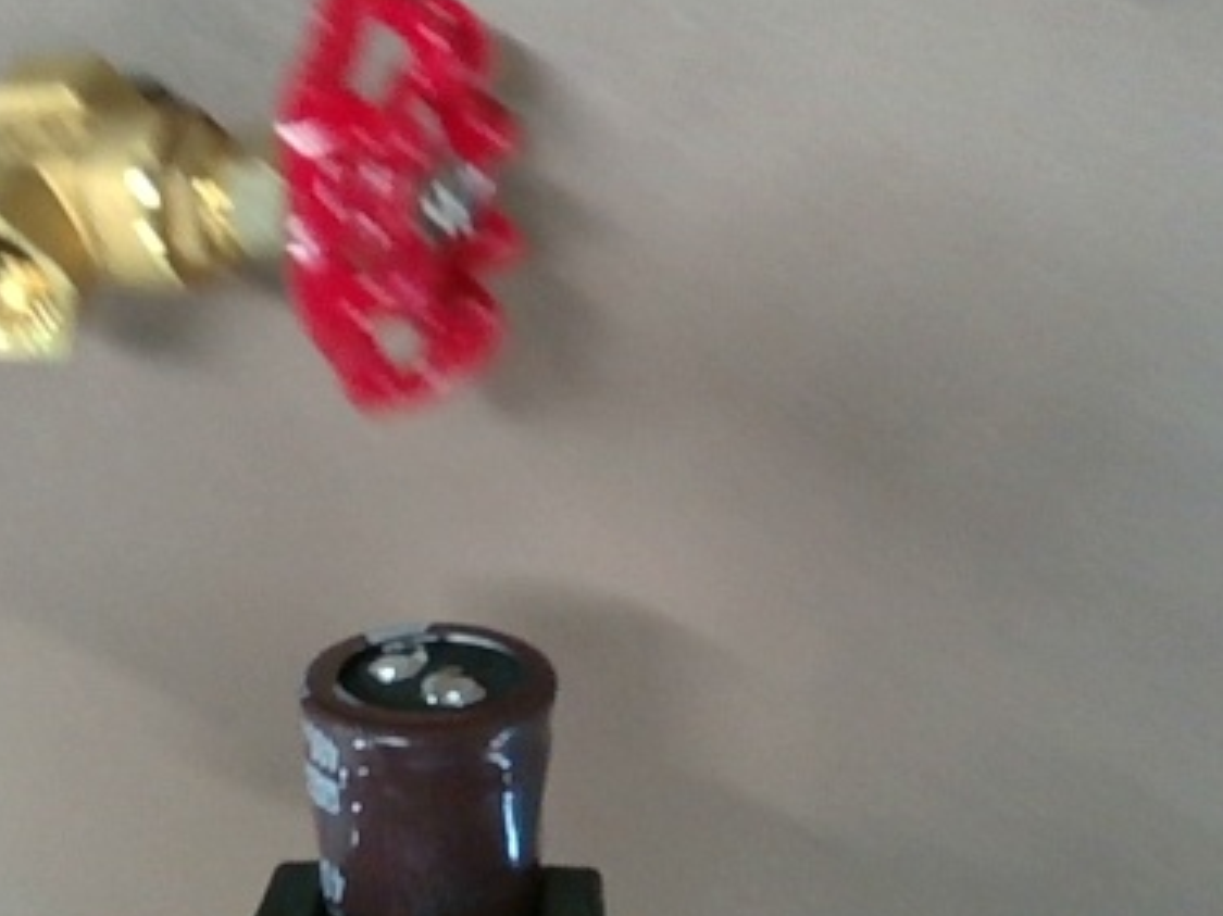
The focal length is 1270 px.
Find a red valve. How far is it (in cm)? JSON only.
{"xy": [396, 229], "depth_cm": 13.9}
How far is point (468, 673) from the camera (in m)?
0.149
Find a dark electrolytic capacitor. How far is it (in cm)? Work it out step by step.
Location: (425, 718)
Opposite edges: (327, 899), (536, 899)
Apparent size = 536 − 327 = 209 px
Physical size ≈ 2.4 cm
Distance = focal length × physical size / apparent size = 1270 × 2.4 / 209 = 14.6 cm
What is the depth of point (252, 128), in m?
0.180
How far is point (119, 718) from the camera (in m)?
0.218
